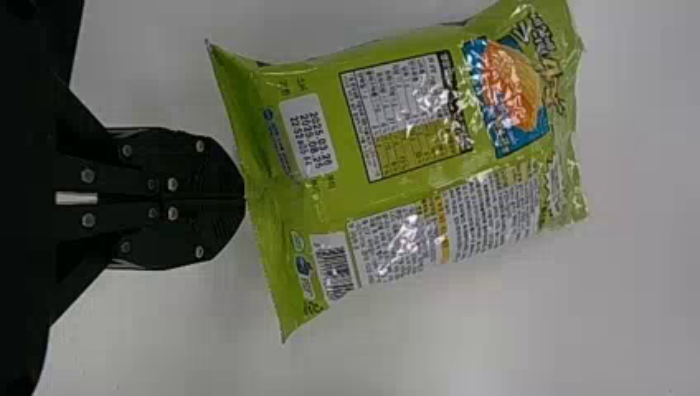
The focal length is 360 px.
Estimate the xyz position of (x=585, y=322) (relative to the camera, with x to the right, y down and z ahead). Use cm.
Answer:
(54.6, 30.1, 84.6)

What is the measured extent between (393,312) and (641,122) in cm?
72.6

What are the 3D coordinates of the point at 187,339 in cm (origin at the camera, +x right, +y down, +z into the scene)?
(-31.9, 27.1, 67.5)

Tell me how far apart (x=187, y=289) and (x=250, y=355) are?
0.178 meters

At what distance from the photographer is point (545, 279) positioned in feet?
2.664

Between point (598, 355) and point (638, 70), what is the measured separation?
0.683 metres

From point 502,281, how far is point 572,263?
183 mm

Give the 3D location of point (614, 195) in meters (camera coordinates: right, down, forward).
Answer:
(0.608, -0.002, 0.834)

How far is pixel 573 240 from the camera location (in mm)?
819

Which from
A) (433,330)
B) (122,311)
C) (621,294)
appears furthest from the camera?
(621,294)

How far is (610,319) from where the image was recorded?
2.825 ft

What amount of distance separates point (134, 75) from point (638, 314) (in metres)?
1.241

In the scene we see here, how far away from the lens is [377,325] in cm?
74.2

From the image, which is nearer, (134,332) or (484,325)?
(134,332)

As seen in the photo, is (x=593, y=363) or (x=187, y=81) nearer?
(x=187, y=81)

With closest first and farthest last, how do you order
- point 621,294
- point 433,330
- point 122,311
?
point 122,311 < point 433,330 < point 621,294

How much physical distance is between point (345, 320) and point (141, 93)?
58.9cm

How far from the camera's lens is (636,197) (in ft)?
2.779

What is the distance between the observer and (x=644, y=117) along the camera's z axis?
0.833 metres

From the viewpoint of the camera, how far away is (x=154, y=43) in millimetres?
658

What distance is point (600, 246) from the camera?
0.837m

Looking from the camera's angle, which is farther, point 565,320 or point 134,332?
point 565,320

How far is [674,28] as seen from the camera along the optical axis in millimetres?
831
